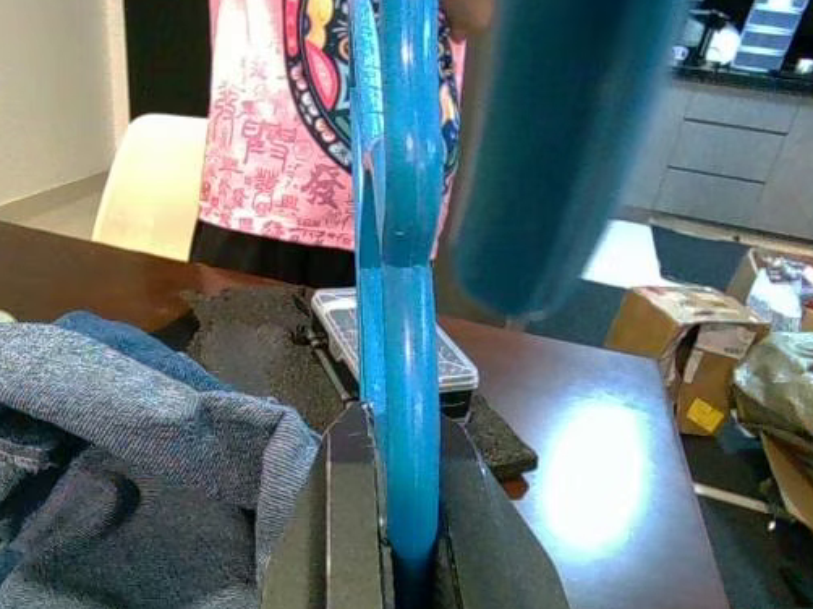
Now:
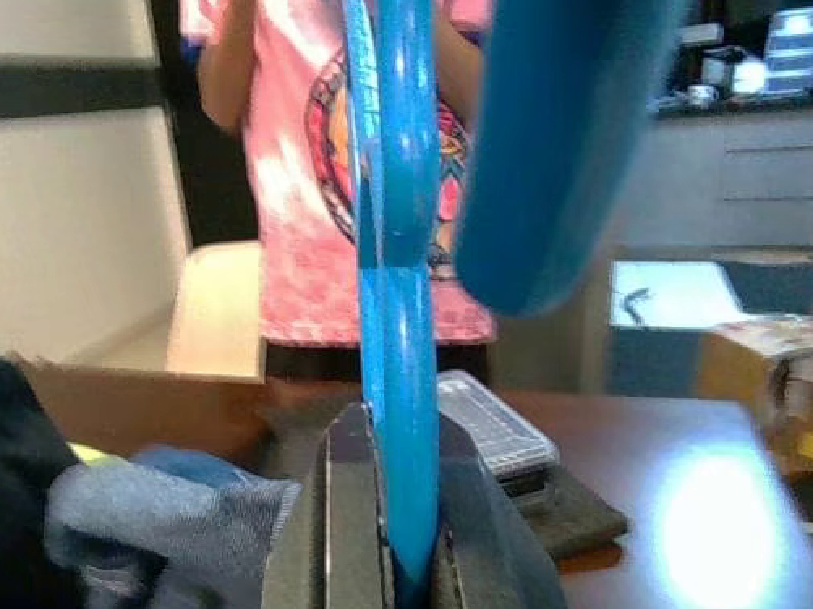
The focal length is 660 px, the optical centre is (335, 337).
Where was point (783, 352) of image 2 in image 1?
[694, 321]
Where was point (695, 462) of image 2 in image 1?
[606, 411]
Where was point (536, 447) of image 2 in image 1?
[463, 375]
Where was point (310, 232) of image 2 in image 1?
[268, 116]
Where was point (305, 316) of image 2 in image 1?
[248, 206]
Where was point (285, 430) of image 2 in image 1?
[211, 319]
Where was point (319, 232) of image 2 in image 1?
[279, 118]
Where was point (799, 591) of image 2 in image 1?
[676, 541]
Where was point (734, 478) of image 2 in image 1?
[638, 431]
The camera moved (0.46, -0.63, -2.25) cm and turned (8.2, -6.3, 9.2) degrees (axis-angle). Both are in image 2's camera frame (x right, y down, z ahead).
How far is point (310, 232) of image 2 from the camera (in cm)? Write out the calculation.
Same point in image 1: (268, 116)
Lens distortion: small
With the camera's turn undone = (268, 116) rotated by (-8.2, 6.3, -9.2) degrees = (316, 225)
Shift in y = 225 - 232 = -7 px, too small to triangulate
Depth by eye ≈ 82.8 cm
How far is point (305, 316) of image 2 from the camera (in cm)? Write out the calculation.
Same point in image 1: (248, 206)
Lens distortion: small
With the camera's turn undone = (248, 206) rotated by (-8.2, 6.3, -9.2) degrees = (310, 312)
Shift in x = 310 - 305 = 5 px, too small to triangulate
Depth by eye ≈ 84.2 cm
